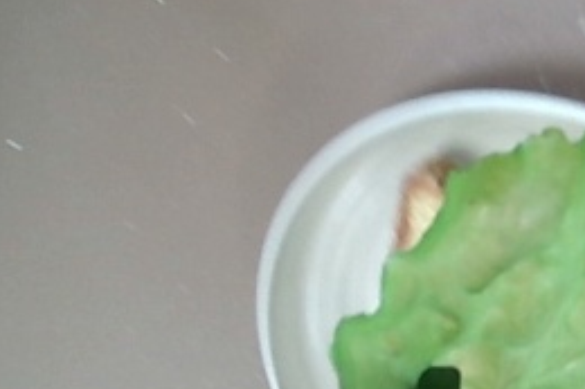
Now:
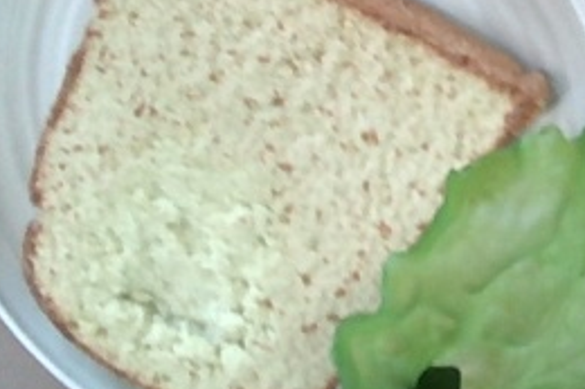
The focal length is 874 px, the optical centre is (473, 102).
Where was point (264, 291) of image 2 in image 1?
out of view
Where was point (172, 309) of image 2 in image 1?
out of view
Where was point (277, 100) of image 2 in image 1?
hidden
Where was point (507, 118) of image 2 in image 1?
out of view
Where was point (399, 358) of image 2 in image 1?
moved
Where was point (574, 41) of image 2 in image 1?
out of view
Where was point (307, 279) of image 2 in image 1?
out of view
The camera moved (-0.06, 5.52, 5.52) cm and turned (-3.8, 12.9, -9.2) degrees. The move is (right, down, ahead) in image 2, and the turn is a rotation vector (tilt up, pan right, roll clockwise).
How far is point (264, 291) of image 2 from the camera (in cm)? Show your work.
Same point in image 1: out of view, so can't triangulate
Depth by eye ≈ 24.2 cm
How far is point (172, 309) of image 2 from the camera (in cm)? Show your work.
Same point in image 1: out of view, so can't triangulate
Depth by eye ≈ 25.4 cm
